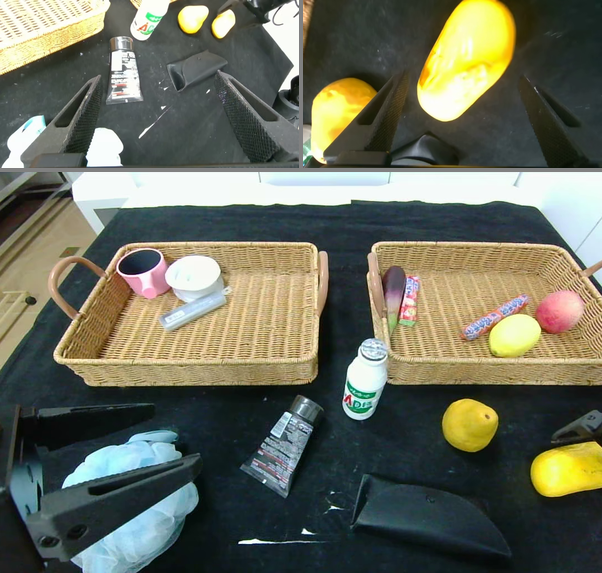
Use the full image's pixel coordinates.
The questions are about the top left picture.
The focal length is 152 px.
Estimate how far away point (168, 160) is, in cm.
29.5
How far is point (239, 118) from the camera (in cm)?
9.3
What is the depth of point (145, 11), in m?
0.296
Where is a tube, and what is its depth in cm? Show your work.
Position in the image: (124, 74)
Endpoints: (118, 36), (124, 102)
Span in the image = sqrt((124 - 118)^2 + (102 - 36)^2) = 66 px
Real span ≈ 12.9 cm
Depth = focal length * real span / span in the image = 152 * 12.9 / 66 = 29.7 cm
